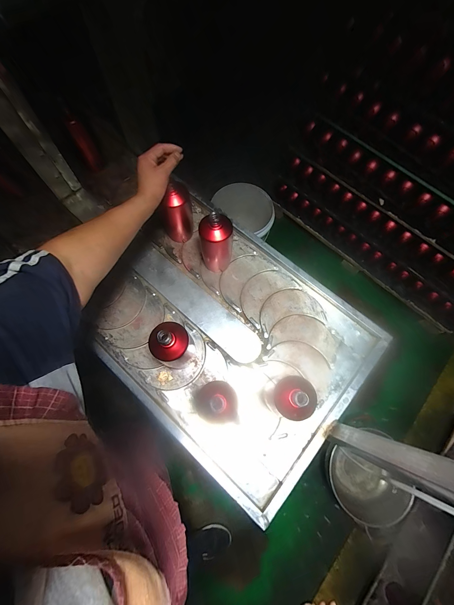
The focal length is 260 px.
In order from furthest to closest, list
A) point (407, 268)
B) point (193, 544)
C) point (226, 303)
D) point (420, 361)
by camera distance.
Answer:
1. point (420, 361)
2. point (407, 268)
3. point (193, 544)
4. point (226, 303)

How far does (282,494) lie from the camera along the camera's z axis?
21.93 inches

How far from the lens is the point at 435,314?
50.16 inches

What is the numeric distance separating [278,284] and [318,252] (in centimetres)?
88.1

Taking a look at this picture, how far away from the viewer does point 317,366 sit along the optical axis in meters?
0.655

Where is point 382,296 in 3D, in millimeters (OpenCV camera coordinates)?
(868, -33, 1442)

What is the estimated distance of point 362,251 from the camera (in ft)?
4.493

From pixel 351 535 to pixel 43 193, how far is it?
1.744 meters

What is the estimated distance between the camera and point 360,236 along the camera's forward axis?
128.9cm

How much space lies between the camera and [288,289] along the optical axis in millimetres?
728

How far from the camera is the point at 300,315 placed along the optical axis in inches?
27.69

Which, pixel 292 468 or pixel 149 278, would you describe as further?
pixel 149 278

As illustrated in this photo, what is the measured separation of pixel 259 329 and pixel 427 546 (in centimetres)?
112.2

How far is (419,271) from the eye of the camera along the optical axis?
3.961 feet

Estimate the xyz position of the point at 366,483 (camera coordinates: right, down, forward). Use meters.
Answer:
(0.581, 0.752, 1.071)

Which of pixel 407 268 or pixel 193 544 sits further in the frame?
pixel 407 268

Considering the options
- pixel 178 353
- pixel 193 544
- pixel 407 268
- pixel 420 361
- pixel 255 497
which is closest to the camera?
pixel 178 353

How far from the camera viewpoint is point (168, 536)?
1.478ft

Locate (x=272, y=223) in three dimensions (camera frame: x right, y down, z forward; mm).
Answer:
(212, -372, 1206)

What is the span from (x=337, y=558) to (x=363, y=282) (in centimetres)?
129.5

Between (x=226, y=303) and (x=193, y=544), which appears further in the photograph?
(x=193, y=544)

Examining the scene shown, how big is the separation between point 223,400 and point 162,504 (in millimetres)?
236

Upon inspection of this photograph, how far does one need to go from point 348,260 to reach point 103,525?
152.2 cm
